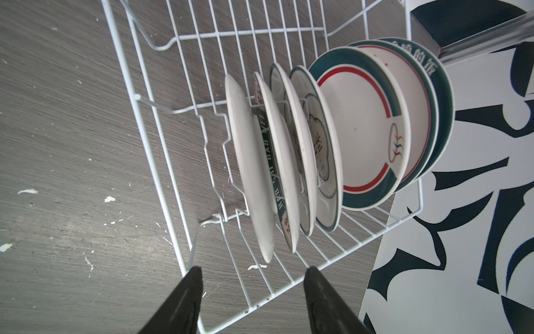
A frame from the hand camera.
how far till the fingertips are even with the dish rack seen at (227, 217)
[mm]

161

Check: the dish rack lies to the left of the end effector?

yes

